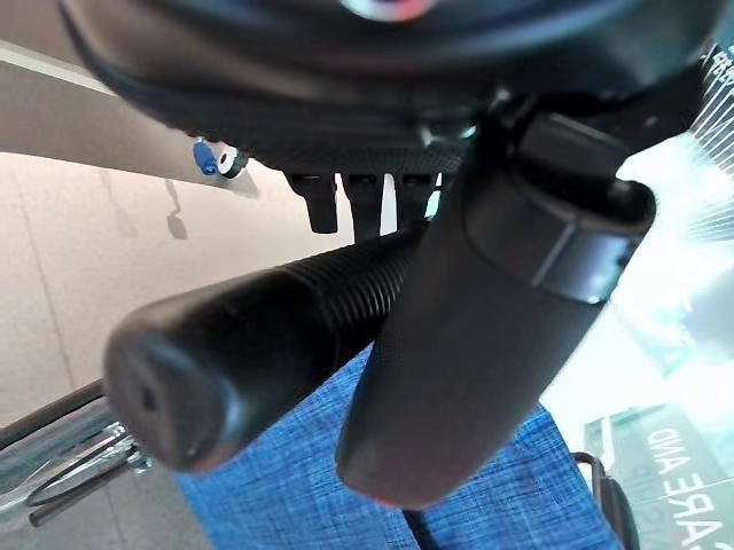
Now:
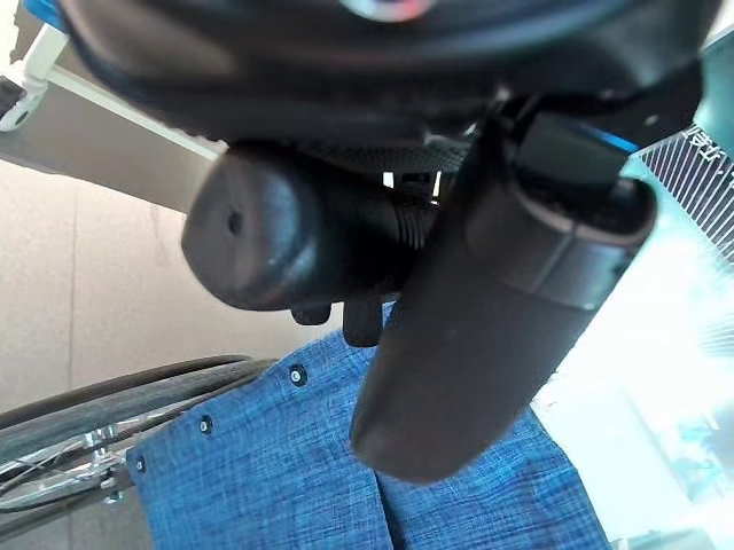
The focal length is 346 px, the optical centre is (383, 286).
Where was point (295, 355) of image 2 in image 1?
moved
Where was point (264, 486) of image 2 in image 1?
[274, 448]
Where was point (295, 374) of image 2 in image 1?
moved
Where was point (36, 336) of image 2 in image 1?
[19, 329]
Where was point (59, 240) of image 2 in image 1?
[11, 226]
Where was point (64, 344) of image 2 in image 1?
[51, 332]
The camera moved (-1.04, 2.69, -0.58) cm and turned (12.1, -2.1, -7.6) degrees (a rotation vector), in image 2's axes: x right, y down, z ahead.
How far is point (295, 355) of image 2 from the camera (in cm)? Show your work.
Same point in image 1: it moved, so can't triangulate
Depth by eye ≈ 26.3 cm
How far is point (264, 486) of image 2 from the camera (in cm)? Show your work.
Same point in image 1: (274, 448)
Lens distortion: small
Corrected for the turn = (274, 448) rotated by (-12.1, 2.1, 7.6) degrees = (247, 527)
Disparity in y = 527 - 486 = 41 px
Pixels from centre = 527 - 286 = 241 px
Depth = (focal length * move down - pixels from centre * move ahead) / disparity = (346 * 2.69 - 241 * (-0.58)) / 41 = (930.74 - (-139.78)) / 41 = 1070.52 / 41 = 26.1 cm
